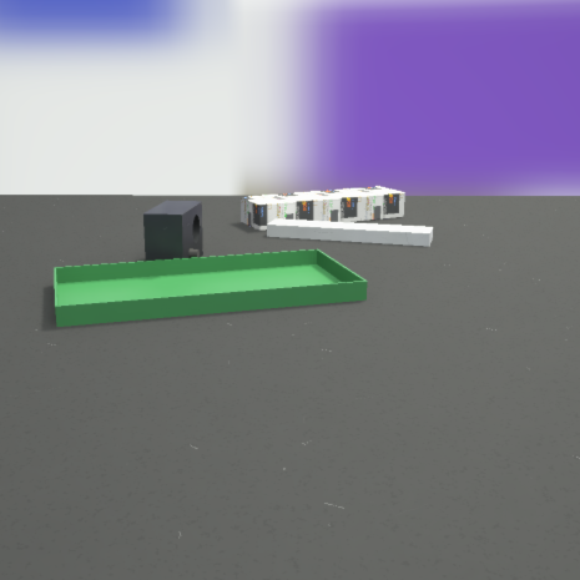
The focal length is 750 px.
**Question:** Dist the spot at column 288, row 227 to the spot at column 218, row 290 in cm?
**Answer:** 20.4

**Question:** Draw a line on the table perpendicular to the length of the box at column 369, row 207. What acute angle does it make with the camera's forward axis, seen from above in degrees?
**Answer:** 26

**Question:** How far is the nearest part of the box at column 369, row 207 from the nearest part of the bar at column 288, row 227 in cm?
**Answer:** 0.5

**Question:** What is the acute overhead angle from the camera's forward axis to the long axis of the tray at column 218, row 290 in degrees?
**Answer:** 72

